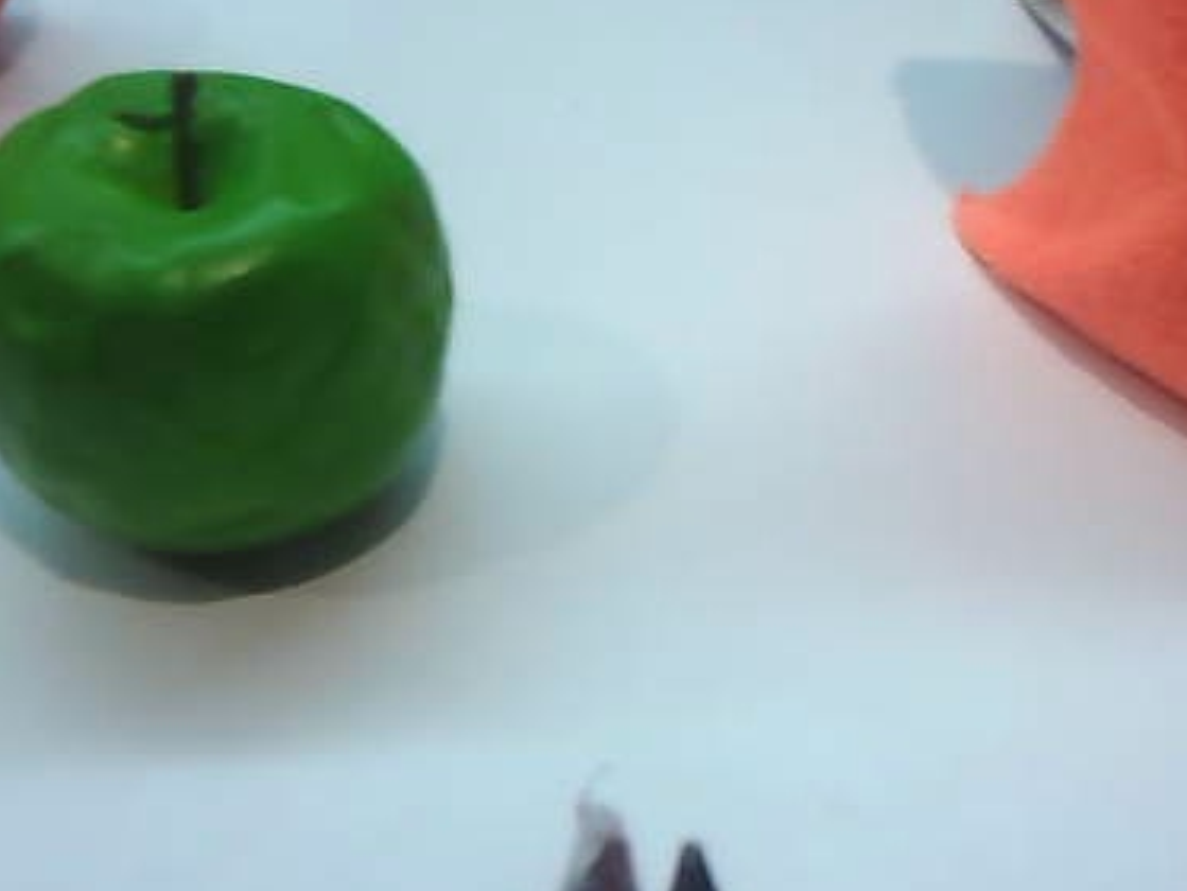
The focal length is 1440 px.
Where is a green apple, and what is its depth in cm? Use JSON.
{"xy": [195, 313], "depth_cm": 21.5}
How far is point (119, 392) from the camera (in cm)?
21.6
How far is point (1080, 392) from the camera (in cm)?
32.4
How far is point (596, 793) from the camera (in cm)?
23.1
